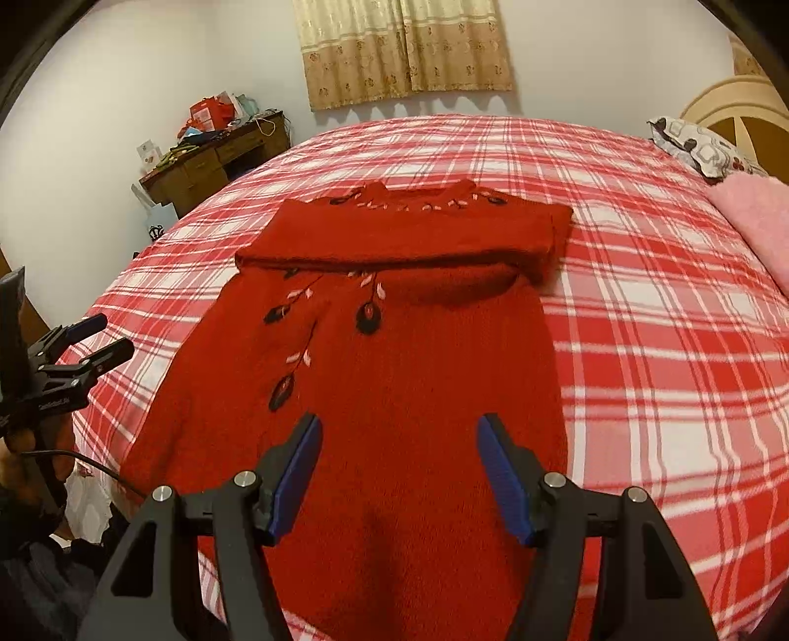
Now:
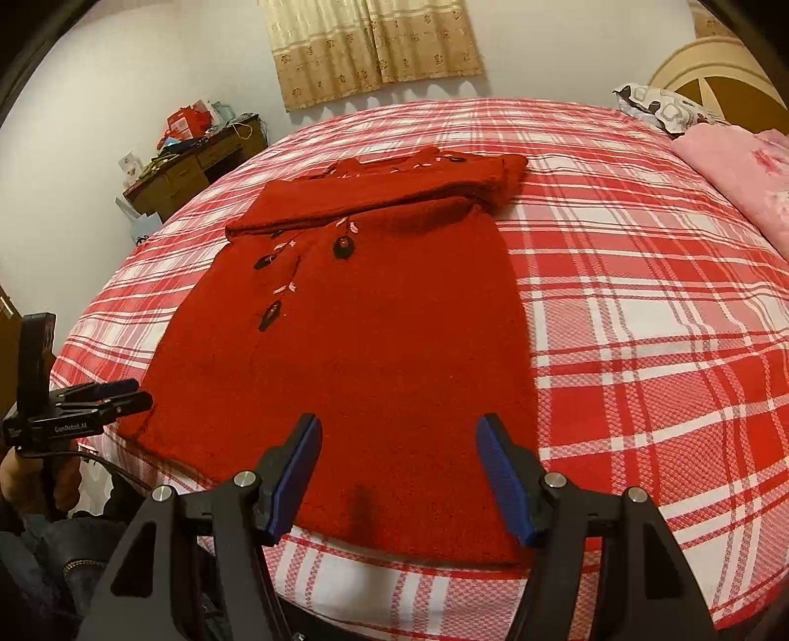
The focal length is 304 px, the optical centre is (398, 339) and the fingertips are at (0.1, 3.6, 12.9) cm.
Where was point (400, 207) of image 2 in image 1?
[435, 269]
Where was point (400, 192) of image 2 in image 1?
[433, 245]
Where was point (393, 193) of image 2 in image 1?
[425, 246]
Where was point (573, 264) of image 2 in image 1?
[619, 369]
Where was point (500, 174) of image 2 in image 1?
[550, 242]
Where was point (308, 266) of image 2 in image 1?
[326, 335]
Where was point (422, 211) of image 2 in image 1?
[460, 278]
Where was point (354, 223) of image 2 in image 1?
[381, 284]
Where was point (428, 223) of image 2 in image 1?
[466, 294]
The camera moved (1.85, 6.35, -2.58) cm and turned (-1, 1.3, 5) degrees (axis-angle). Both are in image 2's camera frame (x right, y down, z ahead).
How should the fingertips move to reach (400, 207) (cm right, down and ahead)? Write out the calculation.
Same point in image 1: (435, 269)
Lens distortion: too large to triangulate
Depth by eye ≈ 27.0 cm
Right of the camera ≈ 0.2 cm
Down from the camera ≈ -12.6 cm
Offset = (right, down, depth) - fingertips = (0.2, -12.6, 27.0) - (0.1, 3.6, 12.9) = (0.1, -16.2, 14.1) cm
Between the fingers? no
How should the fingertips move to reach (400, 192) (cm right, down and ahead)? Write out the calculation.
Same point in image 1: (433, 245)
Lens distortion: too large to triangulate
Depth by eye ≈ 29.6 cm
Right of the camera ≈ 0.2 cm
Down from the camera ≈ -15.7 cm
Offset = (right, down, depth) - fingertips = (0.2, -15.7, 29.6) - (0.1, 3.6, 12.9) = (0.1, -19.3, 16.7) cm
Between the fingers? no
